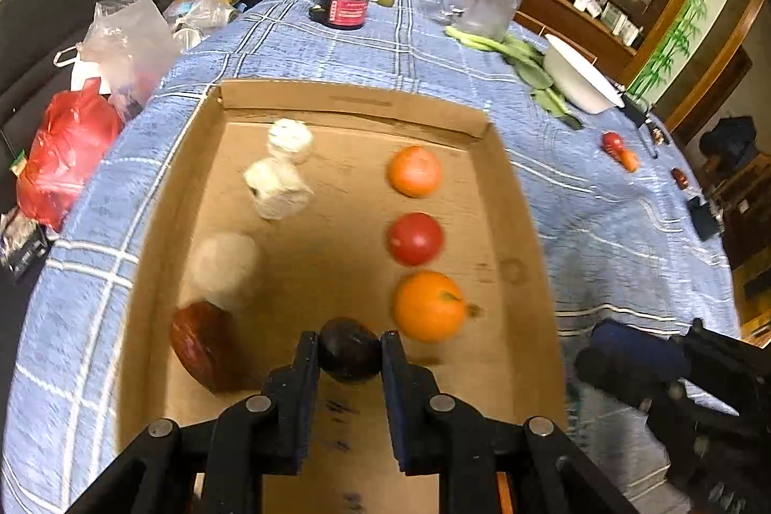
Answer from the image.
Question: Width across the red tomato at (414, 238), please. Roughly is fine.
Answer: 32mm

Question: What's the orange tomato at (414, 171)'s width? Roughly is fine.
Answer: 36mm

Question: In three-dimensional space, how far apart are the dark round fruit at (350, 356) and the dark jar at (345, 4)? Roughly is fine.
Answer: 362mm

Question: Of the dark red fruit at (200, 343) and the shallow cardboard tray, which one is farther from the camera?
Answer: the shallow cardboard tray

